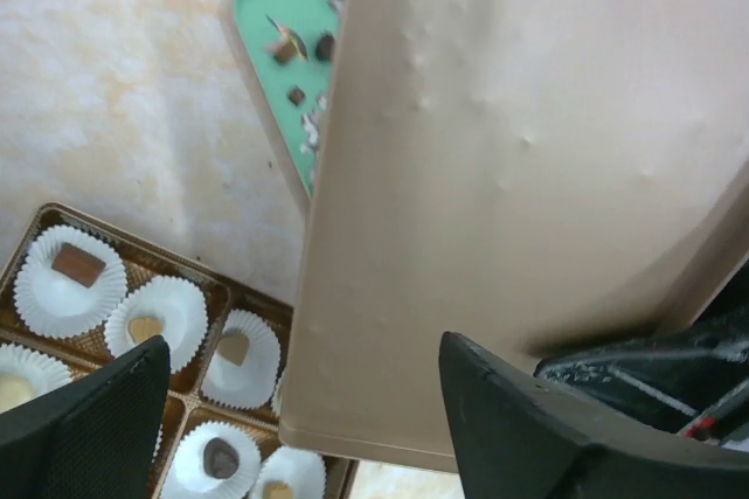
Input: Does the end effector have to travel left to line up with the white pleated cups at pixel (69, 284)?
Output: yes
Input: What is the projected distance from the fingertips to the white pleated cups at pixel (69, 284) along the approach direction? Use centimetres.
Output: about 17.0 cm
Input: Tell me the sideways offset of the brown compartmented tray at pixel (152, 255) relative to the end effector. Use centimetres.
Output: left: 12.2 cm
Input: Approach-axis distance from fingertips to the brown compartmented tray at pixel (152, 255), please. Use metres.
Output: about 0.194 m
